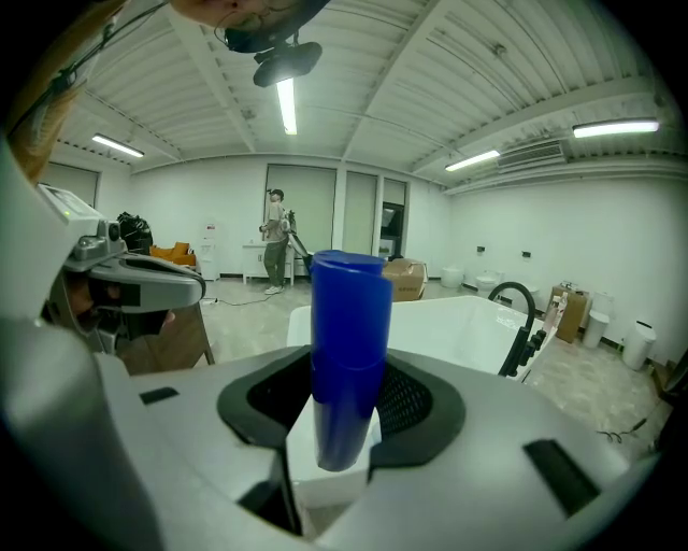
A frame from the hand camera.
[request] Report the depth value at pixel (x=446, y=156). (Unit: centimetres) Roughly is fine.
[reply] Looks like 236 cm.
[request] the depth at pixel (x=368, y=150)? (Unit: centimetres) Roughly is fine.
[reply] 289 cm from the camera.
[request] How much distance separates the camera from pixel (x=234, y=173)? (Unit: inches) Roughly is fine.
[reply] It's roughly 112 in from the lens.
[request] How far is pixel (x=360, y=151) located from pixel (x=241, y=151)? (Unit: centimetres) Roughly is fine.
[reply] Looks like 251 cm.
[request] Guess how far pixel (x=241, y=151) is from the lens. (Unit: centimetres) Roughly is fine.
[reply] Somewhere near 258 cm.
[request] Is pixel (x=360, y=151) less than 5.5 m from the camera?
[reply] yes
